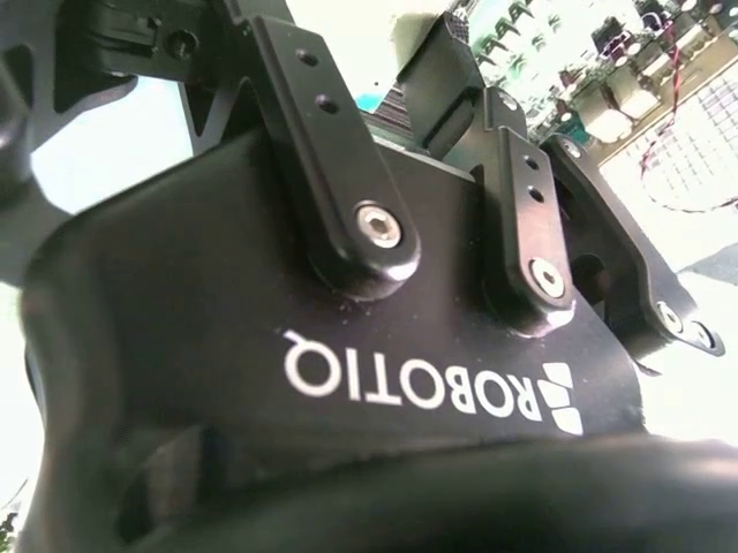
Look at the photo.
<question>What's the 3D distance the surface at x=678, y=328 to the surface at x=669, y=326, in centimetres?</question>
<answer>It's about 0.4 centimetres.</answer>
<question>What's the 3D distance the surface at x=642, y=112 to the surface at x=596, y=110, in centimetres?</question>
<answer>It's about 2.5 centimetres.</answer>
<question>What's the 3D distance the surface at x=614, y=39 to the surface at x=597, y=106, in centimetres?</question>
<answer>It's about 3.8 centimetres.</answer>
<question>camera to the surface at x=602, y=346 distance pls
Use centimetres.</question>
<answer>About 10.0 centimetres from the camera.</answer>
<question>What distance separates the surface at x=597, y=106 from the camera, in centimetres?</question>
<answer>Around 28.1 centimetres.</answer>
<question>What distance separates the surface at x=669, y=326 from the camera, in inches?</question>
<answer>Maybe 4.2 inches.</answer>
